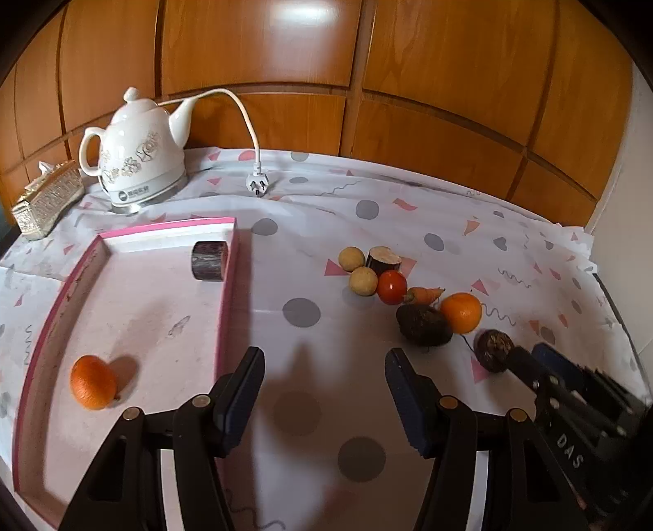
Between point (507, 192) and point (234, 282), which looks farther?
point (507, 192)

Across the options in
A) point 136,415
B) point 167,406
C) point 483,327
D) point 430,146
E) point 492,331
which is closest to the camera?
point 136,415

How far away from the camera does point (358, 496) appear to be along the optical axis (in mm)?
99

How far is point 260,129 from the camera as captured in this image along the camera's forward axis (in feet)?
1.311

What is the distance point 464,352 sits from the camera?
0.625ft

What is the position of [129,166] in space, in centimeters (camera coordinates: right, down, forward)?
(-27.5, -14.6, 25.5)

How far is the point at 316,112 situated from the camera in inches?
15.01

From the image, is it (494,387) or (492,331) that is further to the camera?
(492,331)

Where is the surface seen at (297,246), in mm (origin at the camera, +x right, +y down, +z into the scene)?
(-29, -20, 260)

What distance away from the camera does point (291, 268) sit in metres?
0.234

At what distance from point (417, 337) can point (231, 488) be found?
16.3cm

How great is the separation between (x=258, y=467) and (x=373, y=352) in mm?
116

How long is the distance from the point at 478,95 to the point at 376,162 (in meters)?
0.252

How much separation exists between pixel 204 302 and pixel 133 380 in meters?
0.090

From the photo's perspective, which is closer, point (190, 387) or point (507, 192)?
point (190, 387)

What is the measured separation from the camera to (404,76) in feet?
1.063

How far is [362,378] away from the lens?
0.163 m

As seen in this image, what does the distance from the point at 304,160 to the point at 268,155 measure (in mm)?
63

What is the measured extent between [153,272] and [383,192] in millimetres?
334

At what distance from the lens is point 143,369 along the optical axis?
5.38 inches

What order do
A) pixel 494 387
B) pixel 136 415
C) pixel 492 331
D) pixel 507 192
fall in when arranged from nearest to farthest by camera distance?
pixel 136 415 < pixel 494 387 < pixel 492 331 < pixel 507 192

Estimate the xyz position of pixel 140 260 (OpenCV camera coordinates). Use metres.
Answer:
(-0.201, -0.010, 0.219)

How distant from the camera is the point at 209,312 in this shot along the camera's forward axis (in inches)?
7.24
